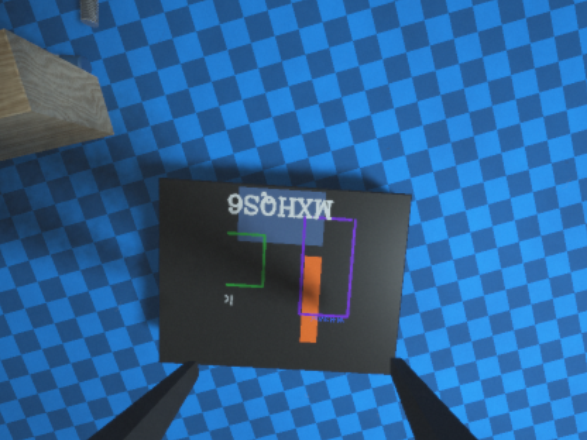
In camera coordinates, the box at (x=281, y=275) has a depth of 14 centimeters.
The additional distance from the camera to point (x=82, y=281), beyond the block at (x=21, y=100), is 6 centimeters.
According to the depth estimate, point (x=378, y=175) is 16 centimeters from the camera.
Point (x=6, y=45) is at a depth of 12 centimeters.
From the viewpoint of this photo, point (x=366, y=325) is 14 centimeters away.
